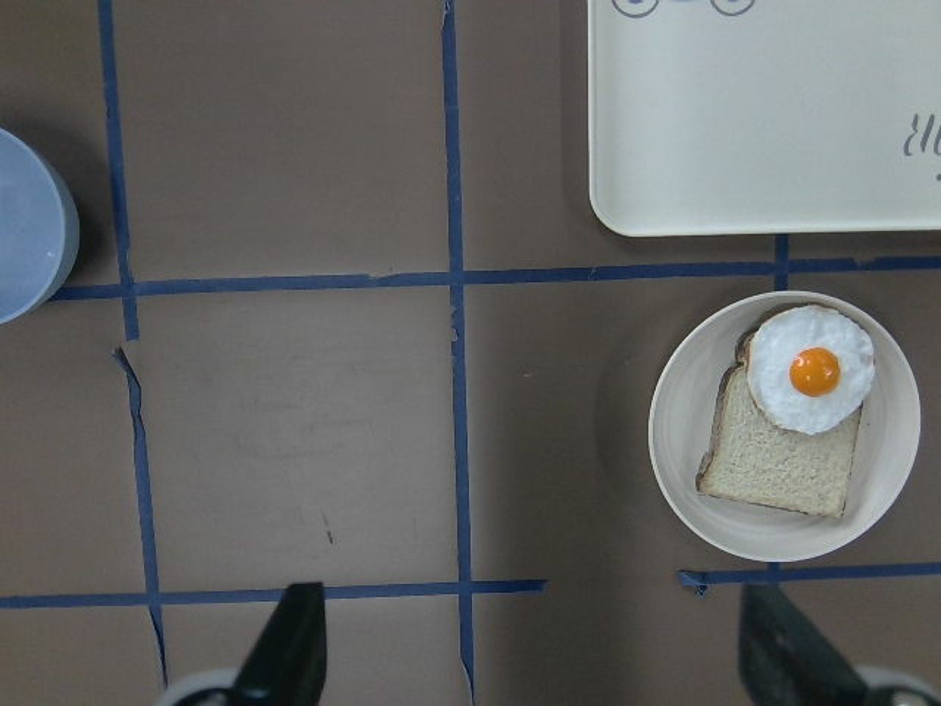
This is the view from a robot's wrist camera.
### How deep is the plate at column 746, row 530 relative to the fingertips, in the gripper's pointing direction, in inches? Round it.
The plate at column 746, row 530: 14 in.

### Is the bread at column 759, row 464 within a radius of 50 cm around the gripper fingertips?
yes

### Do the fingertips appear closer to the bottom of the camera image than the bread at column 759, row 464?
Yes.

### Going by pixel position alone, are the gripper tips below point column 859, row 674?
No.

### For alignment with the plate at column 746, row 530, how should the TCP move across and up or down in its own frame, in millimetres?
Move the gripper 194 mm right and 113 mm down.

